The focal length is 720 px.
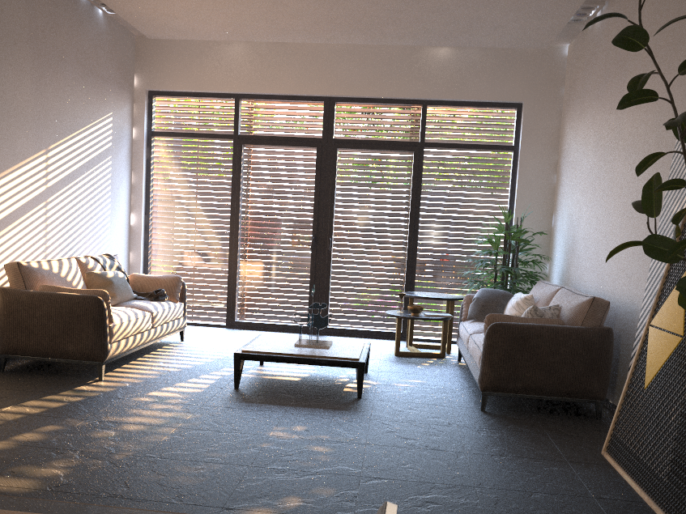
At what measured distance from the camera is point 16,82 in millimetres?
6220

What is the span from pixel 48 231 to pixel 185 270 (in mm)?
2453

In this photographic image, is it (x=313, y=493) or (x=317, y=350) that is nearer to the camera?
(x=313, y=493)

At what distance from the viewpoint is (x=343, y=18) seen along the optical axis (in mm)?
7391

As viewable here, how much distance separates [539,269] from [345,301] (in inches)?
93.2

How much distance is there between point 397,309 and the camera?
8.93m

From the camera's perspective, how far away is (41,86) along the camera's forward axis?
6.66 m

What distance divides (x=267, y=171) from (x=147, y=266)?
1965mm

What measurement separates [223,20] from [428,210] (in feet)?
10.5

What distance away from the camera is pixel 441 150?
8.83 meters

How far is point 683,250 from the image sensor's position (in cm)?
302

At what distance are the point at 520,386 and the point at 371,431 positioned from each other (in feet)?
4.41

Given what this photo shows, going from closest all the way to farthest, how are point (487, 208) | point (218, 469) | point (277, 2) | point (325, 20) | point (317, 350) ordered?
point (218, 469) < point (317, 350) < point (277, 2) < point (325, 20) < point (487, 208)

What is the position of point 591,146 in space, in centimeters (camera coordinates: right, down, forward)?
(238, -105, 707)

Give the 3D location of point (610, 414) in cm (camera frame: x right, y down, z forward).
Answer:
(207, 122, 557)

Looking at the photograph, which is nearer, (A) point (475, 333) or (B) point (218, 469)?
(B) point (218, 469)

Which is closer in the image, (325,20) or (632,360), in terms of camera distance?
(632,360)

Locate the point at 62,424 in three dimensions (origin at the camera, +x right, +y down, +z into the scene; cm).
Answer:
(-175, 105, 436)

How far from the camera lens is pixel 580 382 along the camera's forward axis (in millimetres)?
5291

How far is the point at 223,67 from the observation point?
8.84m

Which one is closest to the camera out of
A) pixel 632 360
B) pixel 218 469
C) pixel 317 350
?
pixel 218 469

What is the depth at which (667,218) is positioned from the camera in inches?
186

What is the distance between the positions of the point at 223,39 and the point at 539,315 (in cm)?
501
